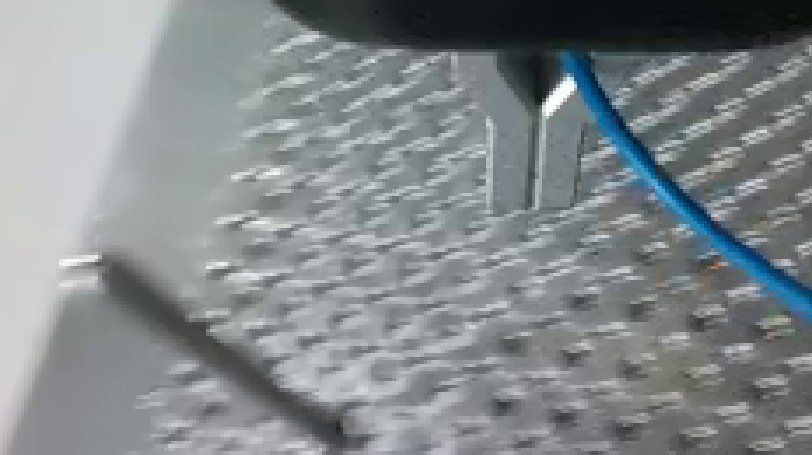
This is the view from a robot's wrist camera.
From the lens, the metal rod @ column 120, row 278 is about 23.5 cm away.
